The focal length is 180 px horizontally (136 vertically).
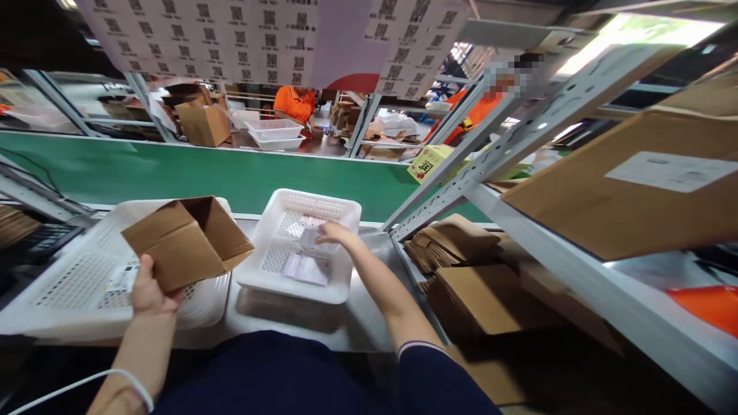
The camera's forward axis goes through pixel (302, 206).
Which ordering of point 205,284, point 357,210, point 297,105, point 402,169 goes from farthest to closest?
point 297,105, point 402,169, point 357,210, point 205,284

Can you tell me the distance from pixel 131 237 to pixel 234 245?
163 millimetres

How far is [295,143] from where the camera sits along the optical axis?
1510 millimetres

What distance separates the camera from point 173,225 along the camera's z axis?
273 mm

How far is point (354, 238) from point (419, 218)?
435 mm

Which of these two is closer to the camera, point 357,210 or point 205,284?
point 205,284

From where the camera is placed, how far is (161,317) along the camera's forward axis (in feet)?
0.92

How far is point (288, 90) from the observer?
1538mm

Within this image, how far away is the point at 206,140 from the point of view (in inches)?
57.12

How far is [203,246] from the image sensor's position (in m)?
0.26

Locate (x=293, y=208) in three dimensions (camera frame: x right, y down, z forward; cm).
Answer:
(-3.6, 1.3, 71.4)

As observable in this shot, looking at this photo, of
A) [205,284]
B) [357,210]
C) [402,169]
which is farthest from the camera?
[402,169]

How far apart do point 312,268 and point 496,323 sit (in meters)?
0.48

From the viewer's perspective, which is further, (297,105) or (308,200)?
(297,105)

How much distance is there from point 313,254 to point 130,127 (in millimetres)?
2139

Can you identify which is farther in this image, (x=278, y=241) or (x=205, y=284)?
(x=278, y=241)

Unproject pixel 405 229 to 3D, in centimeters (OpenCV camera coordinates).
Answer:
(44.9, 13.6, 79.4)

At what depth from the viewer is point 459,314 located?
51.1 centimetres

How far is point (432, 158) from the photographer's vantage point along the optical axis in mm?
1222

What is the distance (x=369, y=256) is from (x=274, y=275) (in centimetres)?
32.7

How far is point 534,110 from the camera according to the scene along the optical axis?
382 millimetres

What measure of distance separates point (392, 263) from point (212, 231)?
77.1 cm

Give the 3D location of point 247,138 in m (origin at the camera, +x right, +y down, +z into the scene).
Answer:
(-0.560, -0.902, 1.855)
